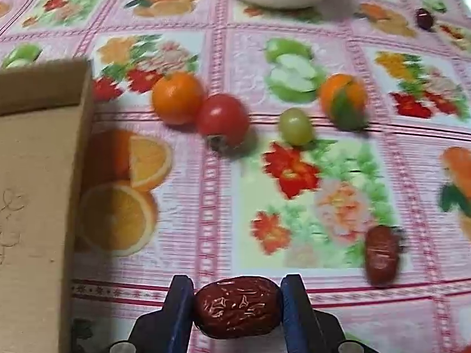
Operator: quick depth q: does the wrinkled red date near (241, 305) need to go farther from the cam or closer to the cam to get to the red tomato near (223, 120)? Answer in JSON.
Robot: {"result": "farther"}
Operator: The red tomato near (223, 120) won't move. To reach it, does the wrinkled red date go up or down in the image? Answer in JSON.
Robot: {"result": "up"}
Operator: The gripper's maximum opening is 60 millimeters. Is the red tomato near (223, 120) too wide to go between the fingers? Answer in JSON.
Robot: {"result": false}
